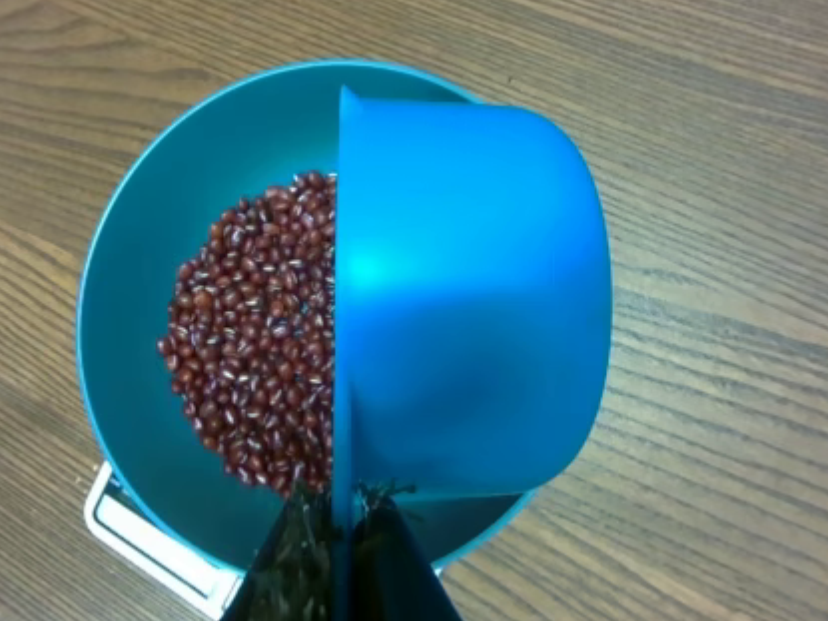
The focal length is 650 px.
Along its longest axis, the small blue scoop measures 7.1 cm.
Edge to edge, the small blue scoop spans 4.5 cm.
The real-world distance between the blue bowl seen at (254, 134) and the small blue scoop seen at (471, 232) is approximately 15.7 cm.
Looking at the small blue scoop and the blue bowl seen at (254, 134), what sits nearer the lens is the small blue scoop.
